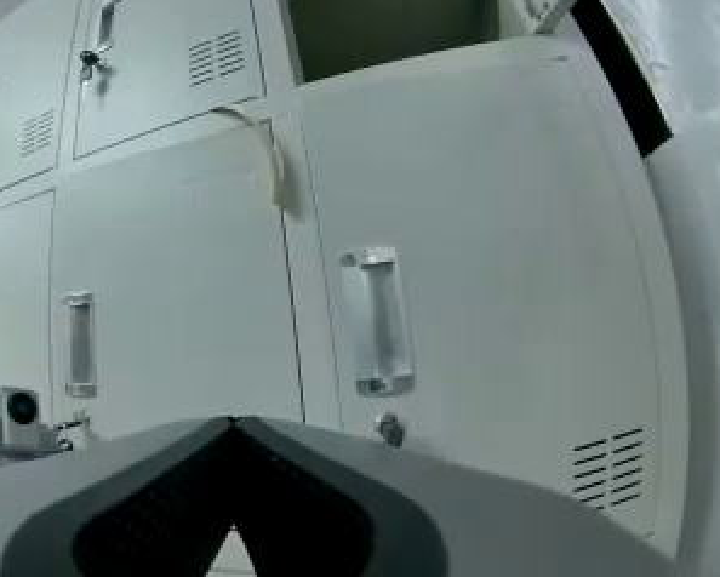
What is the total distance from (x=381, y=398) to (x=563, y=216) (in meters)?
0.20

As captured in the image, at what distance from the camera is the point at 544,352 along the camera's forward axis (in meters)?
0.29

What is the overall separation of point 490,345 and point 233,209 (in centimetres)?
24.0

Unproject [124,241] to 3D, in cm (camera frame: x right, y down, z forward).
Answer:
(-23.6, -4.4, 31.9)

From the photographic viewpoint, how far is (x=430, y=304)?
296 millimetres

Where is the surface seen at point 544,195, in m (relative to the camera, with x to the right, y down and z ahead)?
(0.151, -0.070, 0.295)

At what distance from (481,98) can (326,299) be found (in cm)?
21.9

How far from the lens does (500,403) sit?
287 mm

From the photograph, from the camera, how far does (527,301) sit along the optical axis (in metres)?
0.29

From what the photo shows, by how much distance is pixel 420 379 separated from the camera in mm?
292

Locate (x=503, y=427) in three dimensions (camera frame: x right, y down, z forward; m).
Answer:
(0.111, 0.105, 0.285)

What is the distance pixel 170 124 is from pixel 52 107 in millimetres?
239

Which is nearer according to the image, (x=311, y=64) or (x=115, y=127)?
(x=115, y=127)

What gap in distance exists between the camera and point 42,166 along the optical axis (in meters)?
0.34

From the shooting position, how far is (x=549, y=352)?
28.7cm

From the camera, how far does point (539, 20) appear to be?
1.004ft

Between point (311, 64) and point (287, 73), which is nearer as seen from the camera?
point (287, 73)

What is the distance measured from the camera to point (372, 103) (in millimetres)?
312

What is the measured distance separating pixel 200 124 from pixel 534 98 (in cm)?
31.7

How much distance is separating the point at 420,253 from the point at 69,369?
37.3cm

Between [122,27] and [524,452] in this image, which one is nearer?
[524,452]
